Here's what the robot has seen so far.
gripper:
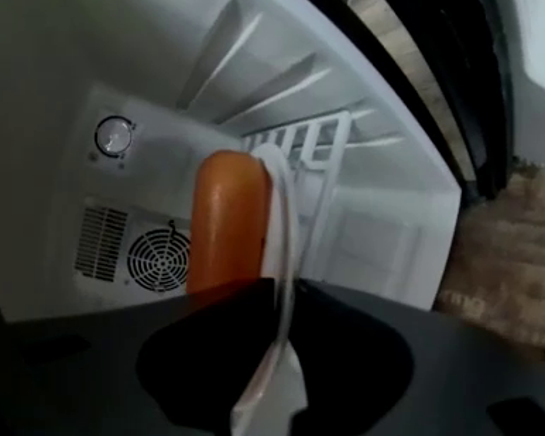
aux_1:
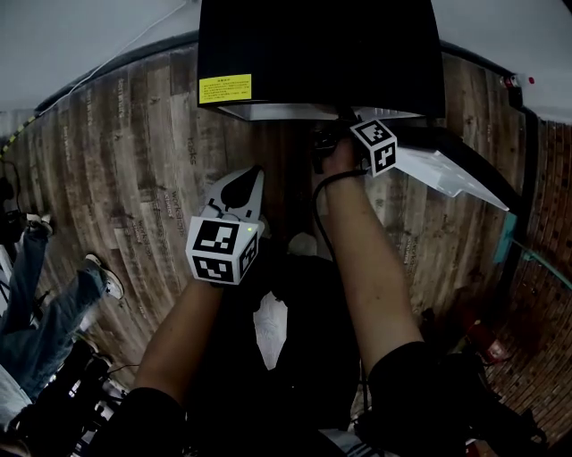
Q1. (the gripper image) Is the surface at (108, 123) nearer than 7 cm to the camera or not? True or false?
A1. False

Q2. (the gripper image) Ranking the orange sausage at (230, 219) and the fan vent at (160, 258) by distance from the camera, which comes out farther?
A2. The fan vent

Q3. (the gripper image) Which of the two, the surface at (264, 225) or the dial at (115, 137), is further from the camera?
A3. The dial at (115, 137)

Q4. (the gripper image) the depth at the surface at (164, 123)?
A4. 19.9 cm

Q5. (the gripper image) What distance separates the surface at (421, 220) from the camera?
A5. 24.4 cm

